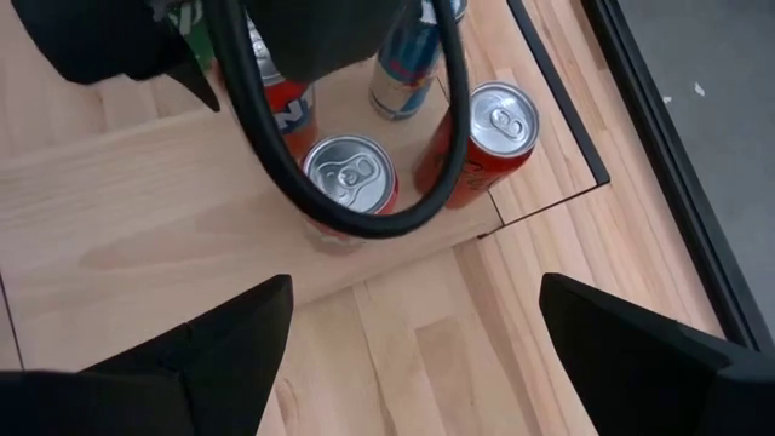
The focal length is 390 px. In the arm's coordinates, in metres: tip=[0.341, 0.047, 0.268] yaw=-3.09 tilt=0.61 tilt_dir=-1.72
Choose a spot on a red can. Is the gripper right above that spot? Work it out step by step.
Red can: pixel (504, 113)
Spot straight below the gripper: (355, 307)
Error right in the image ≈ 0.084 m
Error up in the image ≈ 0.123 m
Image right, in the arm's axes = (cos(yaw), sin(yaw)) = (cos(-3.09), sin(-3.09)) = (-0.999, -0.052)
Image up, in the arm's axes = (-sin(yaw), cos(yaw)) = (0.052, -0.999)
Move = error right × image right + error up × image up = 0.084 × (-0.999, -0.052) + 0.123 × (0.052, -0.999) = (-0.078, -0.127) m
New position = tip + move = (0.341, 0.047) + (-0.078, -0.127) = (0.263, -0.080) m
Distance to move = √((-0.078)² + (-0.127)²) = 0.149 m
Lined up (within 0.02 m)? 0.149 ≥ 0.02, so no
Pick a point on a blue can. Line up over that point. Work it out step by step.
Blue can: pixel (407, 56)
Spot straight below the gripper: (355, 307)
Error right in the image ≈ 0.025 m
Error up in the image ≈ 0.177 m
Image right, in the arm's axes = (cos(yaw), sin(yaw)) = (cos(-3.09), sin(-3.09)) = (-0.999, -0.052)
Image up, in the arm's axes = (-sin(yaw), cos(yaw)) = (0.052, -0.999)
Move = error right × image right + error up × image up = 0.025 × (-0.999, -0.052) + 0.177 × (0.052, -0.999) = (-0.016, -0.178) m
New position = tip + move = (0.341, 0.047) + (-0.016, -0.178) = (0.325, -0.131) m
Distance to move = √((-0.016)² + (-0.178)²) = 0.179 m
Lined up before the move (within 0.02 m)? 0.179 ≥ 0.02, so no
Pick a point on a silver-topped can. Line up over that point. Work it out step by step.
Silver-topped can: pixel (348, 167)
Spot straight below the gripper: (355, 307)
Error right in the image ≈ -0.017 m
Error up in the image ≈ 0.078 m
Image right, in the arm's axes = (cos(yaw), sin(yaw)) = (cos(-3.09), sin(-3.09)) = (-0.999, -0.052)
Image up, in the arm's axes = (-sin(yaw), cos(yaw)) = (0.052, -0.999)
Move = error right × image right + error up × image up = -0.017 × (-0.999, -0.052) + 0.078 × (0.052, -0.999) = (0.021, -0.077) m
New position = tip + move = (0.341, 0.047) + (0.021, -0.077) = (0.362, -0.030) m
Distance to move = √(0.021² + (-0.077)²) = 0.080 m
Lined up before the move (within 0.02 m)? 0.080 ≥ 0.02, so no
